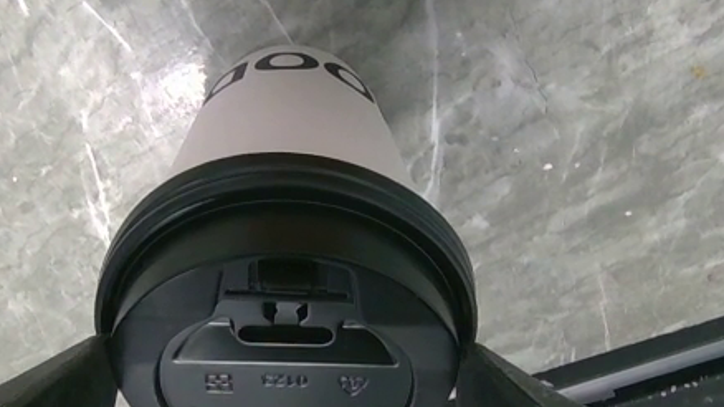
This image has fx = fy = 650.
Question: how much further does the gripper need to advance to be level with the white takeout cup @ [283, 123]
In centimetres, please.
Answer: Approx. 4.2 cm

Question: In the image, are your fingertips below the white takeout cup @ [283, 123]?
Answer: Yes

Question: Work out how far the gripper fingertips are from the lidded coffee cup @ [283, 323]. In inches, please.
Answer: Approx. 0.6 in

